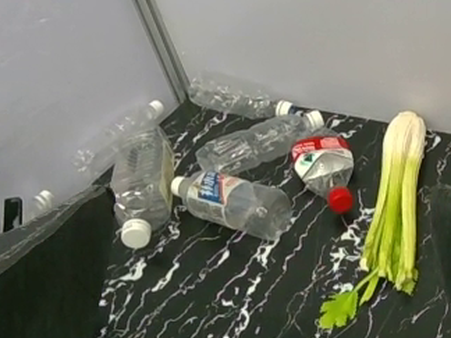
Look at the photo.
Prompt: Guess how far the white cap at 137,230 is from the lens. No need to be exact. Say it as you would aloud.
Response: thirty inches

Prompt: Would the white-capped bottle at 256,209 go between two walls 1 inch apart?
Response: no

